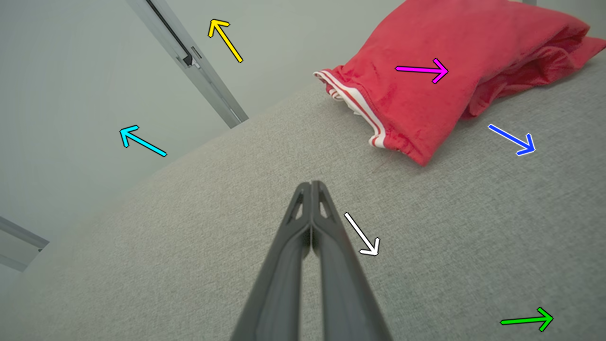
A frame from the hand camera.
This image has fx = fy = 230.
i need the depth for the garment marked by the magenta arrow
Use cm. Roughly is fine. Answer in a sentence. From the viewpoint of this photo, the garment marked by the magenta arrow is 18 centimeters away.
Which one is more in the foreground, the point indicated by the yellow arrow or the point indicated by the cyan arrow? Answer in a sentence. The point indicated by the yellow arrow and the point indicated by the cyan arrow differ in depth, and the closer of them is the point indicated by the yellow arrow.
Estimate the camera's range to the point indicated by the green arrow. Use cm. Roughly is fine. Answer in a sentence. From the lens, the point indicated by the green arrow is about 11 centimeters away.
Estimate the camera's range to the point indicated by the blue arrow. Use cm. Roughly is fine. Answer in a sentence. The z-distance from the camera to the point indicated by the blue arrow is 16 centimeters.
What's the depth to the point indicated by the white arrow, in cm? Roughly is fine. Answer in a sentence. As far as I can tell, the point indicated by the white arrow is 16 centimeters from the camera.
